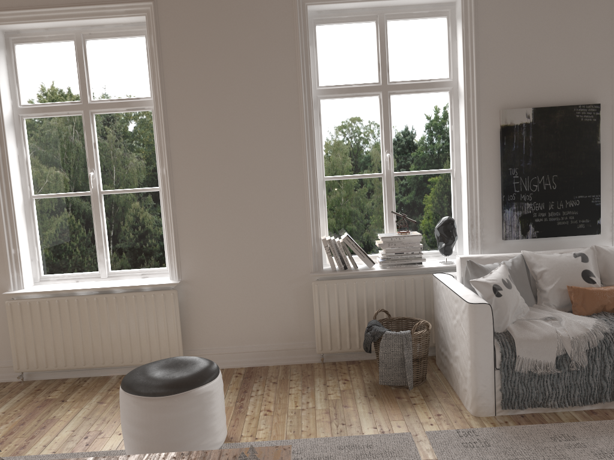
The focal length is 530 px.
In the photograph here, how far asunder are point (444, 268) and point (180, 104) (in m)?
2.17

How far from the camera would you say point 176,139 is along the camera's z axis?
12.2ft

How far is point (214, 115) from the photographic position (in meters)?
3.69

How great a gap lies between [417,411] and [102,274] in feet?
8.12

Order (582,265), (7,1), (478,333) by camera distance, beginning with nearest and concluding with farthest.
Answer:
(478,333), (582,265), (7,1)

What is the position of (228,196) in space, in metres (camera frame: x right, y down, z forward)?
(-0.55, -0.24, 3.75)

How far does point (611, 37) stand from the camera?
11.9ft

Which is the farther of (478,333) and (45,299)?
(45,299)

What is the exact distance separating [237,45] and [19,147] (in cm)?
177

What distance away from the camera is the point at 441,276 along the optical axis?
3531 mm

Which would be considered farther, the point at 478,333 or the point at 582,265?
the point at 582,265

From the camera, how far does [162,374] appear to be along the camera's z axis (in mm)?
2671

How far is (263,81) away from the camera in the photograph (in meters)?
3.67

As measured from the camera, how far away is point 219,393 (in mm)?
2678

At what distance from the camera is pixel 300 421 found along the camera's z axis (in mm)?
2975

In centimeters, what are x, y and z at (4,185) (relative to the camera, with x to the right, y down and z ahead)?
(-213, -31, 375)

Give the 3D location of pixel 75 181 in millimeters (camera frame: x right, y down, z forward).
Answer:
(-1718, -358, 3943)

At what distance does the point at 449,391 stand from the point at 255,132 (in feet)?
6.96

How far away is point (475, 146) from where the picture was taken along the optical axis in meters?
3.72

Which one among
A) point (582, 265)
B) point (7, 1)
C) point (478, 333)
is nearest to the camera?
point (478, 333)

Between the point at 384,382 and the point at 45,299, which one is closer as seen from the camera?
the point at 384,382

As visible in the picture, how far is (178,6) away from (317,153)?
1374 mm

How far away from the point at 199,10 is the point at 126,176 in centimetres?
130
